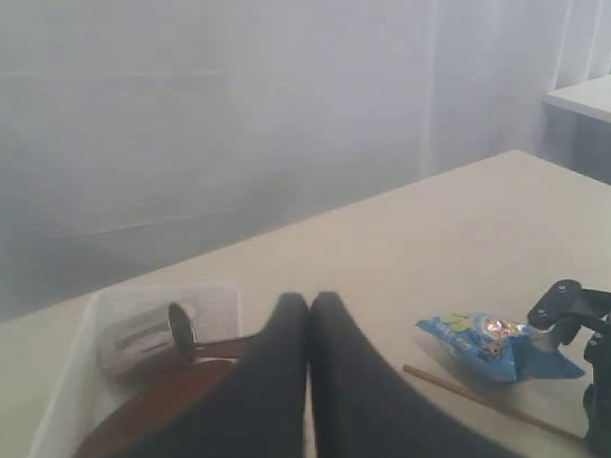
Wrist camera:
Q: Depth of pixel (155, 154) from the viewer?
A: 97.7 centimeters
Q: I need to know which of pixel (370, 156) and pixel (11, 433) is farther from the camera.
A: Pixel (370, 156)
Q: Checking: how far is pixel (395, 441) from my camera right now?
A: 6.4 centimeters
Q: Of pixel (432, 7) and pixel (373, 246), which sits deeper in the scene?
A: Pixel (432, 7)
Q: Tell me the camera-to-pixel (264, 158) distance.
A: 108.9 centimeters
